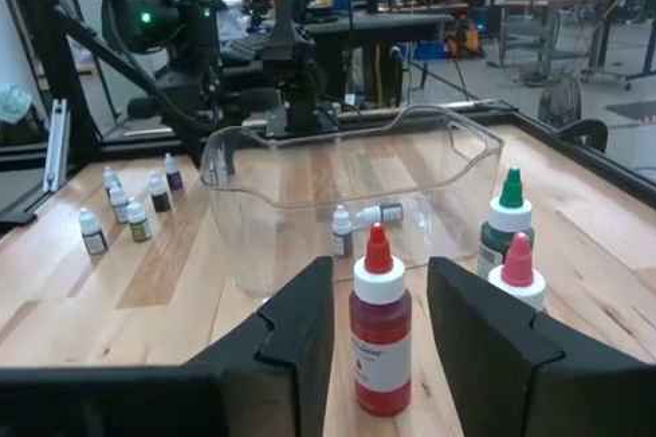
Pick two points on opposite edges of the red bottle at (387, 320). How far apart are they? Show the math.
Actual size ≈ 3.2 cm
Edge pixels: (350, 320), (411, 320)
Size in the image = 411 - 350 = 61 px
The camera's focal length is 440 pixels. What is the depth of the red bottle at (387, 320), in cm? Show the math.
Distance from the camera = focal length * actual size / size in the image = 440 * 3.2 / 61 = 23.1 cm
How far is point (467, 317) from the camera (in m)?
0.079
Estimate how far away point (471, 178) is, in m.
0.354
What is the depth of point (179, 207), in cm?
53.6
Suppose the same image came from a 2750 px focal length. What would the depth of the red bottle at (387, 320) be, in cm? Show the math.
Distance from the camera = focal length * actual size / size in the image = 2750 * 3.2 / 61 = 144.3 cm
